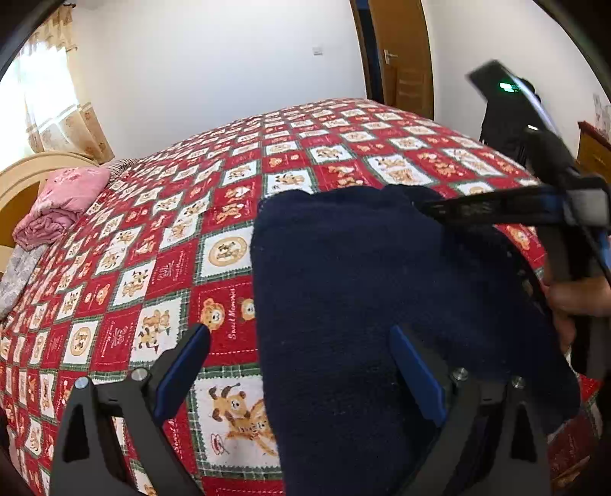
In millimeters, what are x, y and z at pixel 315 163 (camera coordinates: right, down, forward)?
(31, -183, 417)

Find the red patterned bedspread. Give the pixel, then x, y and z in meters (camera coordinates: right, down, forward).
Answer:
[160,243], at (-0.228, -0.027, 0.337)

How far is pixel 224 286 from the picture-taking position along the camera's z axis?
9.25 inches

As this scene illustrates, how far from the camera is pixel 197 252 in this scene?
29.1 cm

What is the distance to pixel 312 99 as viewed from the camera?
1.793 metres

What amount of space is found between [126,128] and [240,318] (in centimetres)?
222.5

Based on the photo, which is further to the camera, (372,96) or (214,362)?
(372,96)

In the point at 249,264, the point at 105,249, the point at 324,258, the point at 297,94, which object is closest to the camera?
the point at 324,258

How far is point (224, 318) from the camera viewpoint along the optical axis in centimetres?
20.7

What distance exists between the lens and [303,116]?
80.4cm

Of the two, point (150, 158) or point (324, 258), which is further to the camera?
point (150, 158)

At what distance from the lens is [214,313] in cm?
21.2

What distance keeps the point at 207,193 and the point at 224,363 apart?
1.158ft

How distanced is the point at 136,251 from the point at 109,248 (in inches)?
4.79

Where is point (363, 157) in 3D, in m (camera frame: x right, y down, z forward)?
(0.126, -0.200, 0.410)

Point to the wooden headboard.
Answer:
(18, 186)

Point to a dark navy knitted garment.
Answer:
(374,290)

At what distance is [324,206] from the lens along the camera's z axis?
0.207m

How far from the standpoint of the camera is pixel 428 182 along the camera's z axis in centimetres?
31.1

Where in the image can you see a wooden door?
[404, 57]

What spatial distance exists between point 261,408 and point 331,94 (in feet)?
7.809

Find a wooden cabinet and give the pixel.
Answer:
[595,152]
